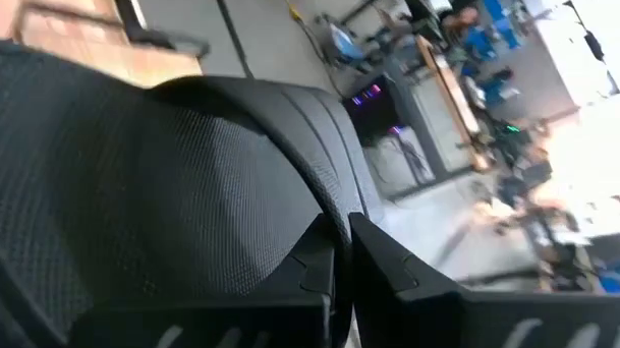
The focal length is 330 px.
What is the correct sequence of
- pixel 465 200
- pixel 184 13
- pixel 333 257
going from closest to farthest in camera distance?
pixel 333 257 → pixel 184 13 → pixel 465 200

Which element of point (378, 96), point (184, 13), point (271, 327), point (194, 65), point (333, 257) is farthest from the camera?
point (378, 96)

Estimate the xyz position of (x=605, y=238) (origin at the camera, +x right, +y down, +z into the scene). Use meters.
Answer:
(2.884, 0.632, 3.163)

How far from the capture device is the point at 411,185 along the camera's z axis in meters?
3.174

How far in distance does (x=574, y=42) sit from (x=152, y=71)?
3.938 m

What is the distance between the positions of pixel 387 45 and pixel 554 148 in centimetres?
200.5

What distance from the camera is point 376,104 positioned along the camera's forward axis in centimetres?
282.4

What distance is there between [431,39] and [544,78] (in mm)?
1280

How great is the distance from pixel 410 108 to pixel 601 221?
2.305 metres

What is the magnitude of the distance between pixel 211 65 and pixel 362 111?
140.6cm

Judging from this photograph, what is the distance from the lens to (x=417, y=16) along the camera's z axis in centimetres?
287.8

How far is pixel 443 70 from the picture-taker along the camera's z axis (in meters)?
2.788

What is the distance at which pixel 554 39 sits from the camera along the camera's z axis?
3.146 meters

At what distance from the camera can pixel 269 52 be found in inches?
96.85

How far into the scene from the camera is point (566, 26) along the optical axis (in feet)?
10.071

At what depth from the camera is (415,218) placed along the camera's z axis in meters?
3.309

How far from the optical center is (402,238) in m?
2.939

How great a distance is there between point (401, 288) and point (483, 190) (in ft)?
16.047

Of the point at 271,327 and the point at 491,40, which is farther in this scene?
the point at 491,40

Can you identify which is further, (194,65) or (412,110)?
(412,110)

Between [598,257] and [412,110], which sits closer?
[412,110]

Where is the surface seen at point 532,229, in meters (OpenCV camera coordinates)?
(2.447, 0.609, 3.567)

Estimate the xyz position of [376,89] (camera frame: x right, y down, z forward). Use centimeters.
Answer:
(57.0, -73.0, 282.0)
